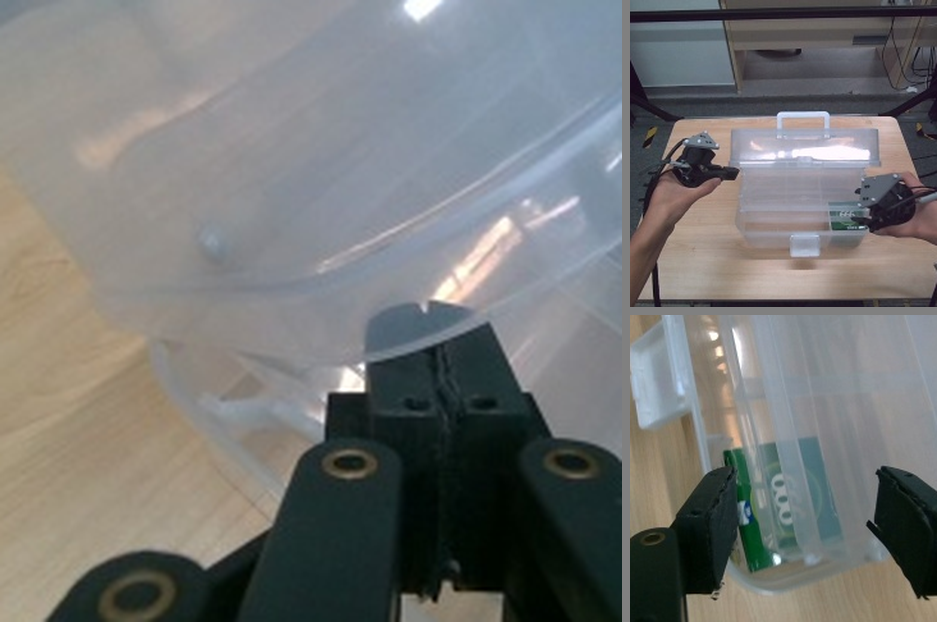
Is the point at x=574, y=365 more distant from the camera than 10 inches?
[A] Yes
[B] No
A
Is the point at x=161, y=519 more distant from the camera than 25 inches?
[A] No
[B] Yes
A
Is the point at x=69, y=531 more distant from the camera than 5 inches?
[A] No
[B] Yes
B
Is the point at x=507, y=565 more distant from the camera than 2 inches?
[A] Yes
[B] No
A
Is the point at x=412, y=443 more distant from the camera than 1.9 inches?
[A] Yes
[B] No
A
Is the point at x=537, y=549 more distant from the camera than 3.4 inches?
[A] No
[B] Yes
A
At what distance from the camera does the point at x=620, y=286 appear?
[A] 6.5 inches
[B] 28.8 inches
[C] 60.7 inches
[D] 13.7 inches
D
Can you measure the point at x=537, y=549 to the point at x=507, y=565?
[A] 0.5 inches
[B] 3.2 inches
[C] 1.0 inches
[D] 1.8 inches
A
